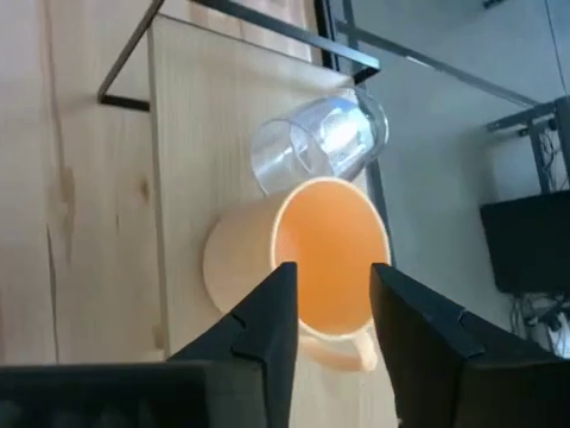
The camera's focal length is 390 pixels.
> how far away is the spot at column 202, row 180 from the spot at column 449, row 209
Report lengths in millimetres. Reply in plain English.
The Euclidean distance from the spot at column 449, row 209 to the spot at column 202, row 180 measures 2285 millimetres.
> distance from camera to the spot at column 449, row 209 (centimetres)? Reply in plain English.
Looking through the camera, the spot at column 449, row 209 is about 229.3 centimetres away.
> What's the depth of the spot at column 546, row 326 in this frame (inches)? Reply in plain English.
The range from the camera to the spot at column 546, row 326 is 97.0 inches.
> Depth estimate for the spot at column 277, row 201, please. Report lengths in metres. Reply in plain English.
Seen from the camera, the spot at column 277, row 201 lies at a depth of 0.197 metres.
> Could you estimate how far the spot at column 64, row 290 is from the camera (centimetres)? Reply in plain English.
The depth of the spot at column 64, row 290 is 33.6 centimetres.
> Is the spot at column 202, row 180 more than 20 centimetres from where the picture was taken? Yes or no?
Yes
